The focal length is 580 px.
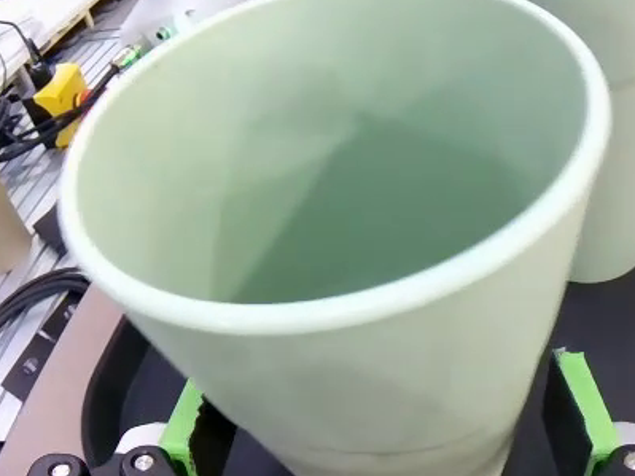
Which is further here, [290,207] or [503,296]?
[290,207]

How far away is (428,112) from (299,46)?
3.1 cm

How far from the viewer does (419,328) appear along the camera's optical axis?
0.06 meters

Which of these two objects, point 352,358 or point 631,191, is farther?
point 631,191

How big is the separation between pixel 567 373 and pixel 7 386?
463mm

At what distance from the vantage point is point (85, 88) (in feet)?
2.23

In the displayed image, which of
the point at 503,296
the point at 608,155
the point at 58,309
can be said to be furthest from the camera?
the point at 58,309

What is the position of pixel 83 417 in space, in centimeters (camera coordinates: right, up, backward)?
(-10.1, -7.7, -22.8)

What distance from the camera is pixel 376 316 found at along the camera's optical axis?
61 mm

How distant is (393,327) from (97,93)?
669 millimetres

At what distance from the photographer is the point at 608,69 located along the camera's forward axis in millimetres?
144

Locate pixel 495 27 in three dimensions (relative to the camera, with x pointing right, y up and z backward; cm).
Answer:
(3.3, 3.9, -10.0)

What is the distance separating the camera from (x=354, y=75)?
0.12 metres

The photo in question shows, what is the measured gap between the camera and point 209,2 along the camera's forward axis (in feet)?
2.06

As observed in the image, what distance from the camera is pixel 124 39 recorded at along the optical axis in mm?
694

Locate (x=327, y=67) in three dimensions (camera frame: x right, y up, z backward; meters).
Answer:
(0.002, 0.036, -0.120)

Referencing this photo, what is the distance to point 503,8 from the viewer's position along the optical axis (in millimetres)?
96

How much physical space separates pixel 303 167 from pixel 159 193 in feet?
0.12

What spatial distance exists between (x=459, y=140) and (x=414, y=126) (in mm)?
11

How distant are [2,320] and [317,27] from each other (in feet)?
1.65

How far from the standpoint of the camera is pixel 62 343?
27.8 cm

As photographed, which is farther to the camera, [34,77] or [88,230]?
[34,77]

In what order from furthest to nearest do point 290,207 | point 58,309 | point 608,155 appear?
point 58,309
point 608,155
point 290,207
